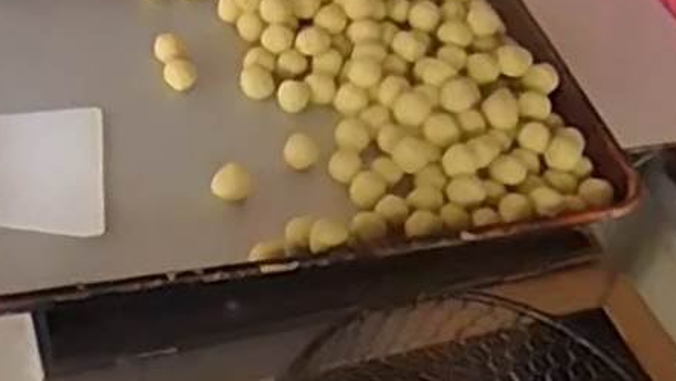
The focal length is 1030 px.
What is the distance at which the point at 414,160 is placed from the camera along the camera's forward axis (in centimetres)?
87.5

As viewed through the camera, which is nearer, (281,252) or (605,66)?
(281,252)

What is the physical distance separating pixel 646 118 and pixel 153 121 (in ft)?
2.00

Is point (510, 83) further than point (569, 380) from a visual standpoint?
Yes

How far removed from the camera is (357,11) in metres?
0.96

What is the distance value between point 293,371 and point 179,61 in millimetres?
353

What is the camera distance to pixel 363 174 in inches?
33.77

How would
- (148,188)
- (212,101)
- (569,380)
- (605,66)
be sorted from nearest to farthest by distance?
(569,380), (148,188), (212,101), (605,66)

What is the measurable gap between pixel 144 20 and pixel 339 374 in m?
0.41

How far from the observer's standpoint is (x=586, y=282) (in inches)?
34.46

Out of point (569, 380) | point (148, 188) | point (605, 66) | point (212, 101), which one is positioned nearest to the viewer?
point (569, 380)

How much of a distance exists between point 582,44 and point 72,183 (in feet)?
2.38

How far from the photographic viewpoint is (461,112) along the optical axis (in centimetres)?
89.4

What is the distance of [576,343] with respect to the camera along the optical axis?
0.72 meters

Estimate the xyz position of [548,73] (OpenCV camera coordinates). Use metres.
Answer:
(0.186, -0.105, 0.943)

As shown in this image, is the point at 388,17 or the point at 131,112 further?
the point at 388,17

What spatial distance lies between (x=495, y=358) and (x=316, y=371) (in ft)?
0.40

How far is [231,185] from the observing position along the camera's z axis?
83.0 cm

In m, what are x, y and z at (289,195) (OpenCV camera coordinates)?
(-0.040, 0.004, 0.850)

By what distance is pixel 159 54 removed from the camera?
902 mm

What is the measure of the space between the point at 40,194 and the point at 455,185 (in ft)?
1.09

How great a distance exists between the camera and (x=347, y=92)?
36.34 inches

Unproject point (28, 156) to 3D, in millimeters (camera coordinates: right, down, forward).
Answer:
(-246, -26, 798)
